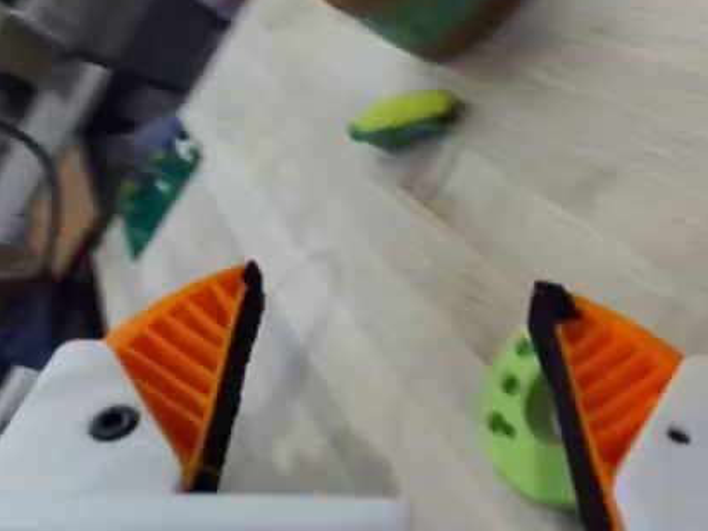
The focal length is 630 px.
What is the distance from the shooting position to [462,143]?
0.418 meters

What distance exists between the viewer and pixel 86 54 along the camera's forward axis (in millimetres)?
1638

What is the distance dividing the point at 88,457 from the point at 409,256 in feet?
0.988

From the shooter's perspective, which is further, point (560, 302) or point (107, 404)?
point (560, 302)

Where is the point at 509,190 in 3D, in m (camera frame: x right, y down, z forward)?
(0.093, -0.045, 0.370)

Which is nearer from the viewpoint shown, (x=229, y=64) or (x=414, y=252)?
(x=414, y=252)

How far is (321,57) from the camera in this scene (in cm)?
63.3

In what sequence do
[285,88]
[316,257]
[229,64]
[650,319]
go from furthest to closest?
[229,64]
[285,88]
[316,257]
[650,319]

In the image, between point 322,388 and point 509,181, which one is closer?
point 509,181

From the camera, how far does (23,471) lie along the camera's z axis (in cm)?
13.3

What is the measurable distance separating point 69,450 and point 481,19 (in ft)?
1.271

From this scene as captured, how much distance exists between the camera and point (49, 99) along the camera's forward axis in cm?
257.0

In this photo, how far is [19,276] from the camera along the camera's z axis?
1.456 meters

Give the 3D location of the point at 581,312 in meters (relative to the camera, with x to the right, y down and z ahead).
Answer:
(0.067, 0.014, 0.183)

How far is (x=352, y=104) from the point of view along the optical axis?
1.803ft

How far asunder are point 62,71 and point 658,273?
251.5cm

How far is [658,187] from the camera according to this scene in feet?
0.970

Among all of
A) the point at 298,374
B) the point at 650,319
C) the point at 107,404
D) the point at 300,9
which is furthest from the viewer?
the point at 300,9

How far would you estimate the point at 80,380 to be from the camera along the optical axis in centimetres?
15.9

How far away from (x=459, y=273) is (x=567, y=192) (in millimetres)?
80

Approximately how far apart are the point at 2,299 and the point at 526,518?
1408 millimetres

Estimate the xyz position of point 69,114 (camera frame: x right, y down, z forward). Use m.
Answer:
(-0.938, -0.501, 2.135)

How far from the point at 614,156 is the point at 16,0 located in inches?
231.73
